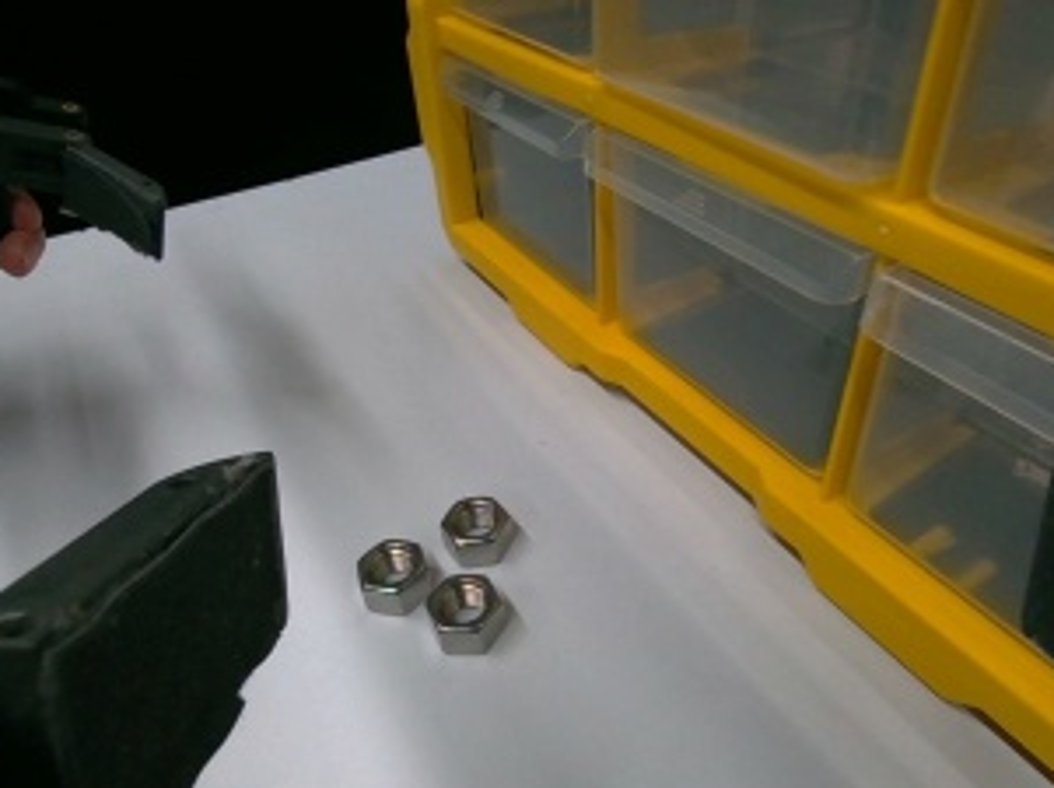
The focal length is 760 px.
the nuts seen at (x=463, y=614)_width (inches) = 0.9
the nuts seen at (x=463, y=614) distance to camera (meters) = 0.233
